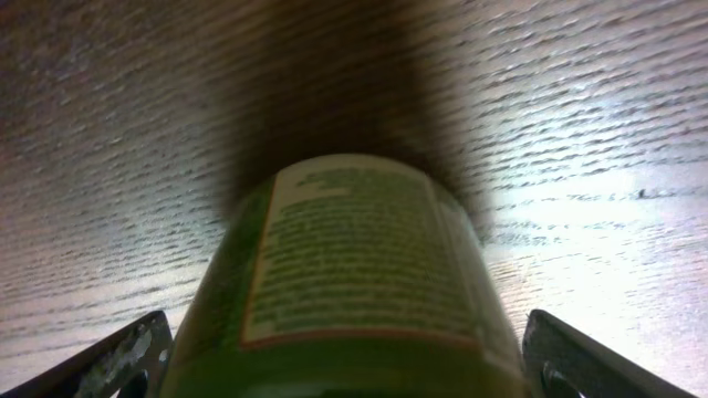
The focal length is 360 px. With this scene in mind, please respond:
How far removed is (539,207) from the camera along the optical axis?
9.6 cm

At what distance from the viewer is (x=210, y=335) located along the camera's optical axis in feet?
0.170

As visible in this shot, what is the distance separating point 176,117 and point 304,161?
0.105 ft

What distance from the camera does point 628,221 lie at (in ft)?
0.322

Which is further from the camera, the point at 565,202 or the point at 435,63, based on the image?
the point at 565,202

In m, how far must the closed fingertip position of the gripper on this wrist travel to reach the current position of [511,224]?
0.053

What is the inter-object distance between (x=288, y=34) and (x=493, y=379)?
70 millimetres

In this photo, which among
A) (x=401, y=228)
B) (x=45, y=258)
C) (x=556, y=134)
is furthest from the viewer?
(x=45, y=258)

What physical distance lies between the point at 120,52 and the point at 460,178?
0.083 m

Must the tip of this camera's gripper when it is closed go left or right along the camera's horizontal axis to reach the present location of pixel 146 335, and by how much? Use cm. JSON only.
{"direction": "left", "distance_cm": 4.8}

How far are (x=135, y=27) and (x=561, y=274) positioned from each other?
130 mm

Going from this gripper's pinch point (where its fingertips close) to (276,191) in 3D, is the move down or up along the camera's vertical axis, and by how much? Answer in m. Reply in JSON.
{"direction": "up", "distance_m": 0.036}

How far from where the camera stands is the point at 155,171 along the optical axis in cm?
9.3

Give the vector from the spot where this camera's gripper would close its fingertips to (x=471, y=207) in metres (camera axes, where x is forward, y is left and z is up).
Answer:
(0.002, -0.033, 0.032)

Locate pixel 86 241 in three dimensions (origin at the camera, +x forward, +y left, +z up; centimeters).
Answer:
(10.8, 8.0, -1.3)

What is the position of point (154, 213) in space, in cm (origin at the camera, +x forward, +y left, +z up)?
(10.1, 5.6, -0.5)

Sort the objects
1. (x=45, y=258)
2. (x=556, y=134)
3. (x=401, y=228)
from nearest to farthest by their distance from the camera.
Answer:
(x=401, y=228) → (x=556, y=134) → (x=45, y=258)

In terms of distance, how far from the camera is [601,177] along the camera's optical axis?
0.296 feet

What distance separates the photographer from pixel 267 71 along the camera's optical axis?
0.077m

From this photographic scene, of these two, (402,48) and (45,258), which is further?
(45,258)

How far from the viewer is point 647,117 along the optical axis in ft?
0.264

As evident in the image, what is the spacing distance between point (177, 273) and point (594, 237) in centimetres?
12.7

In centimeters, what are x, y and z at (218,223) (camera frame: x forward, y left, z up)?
(10.3, 3.8, -0.8)

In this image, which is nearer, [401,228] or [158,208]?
[401,228]

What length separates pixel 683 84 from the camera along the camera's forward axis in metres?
0.076

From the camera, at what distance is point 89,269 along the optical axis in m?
0.116

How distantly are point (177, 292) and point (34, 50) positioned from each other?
79 millimetres
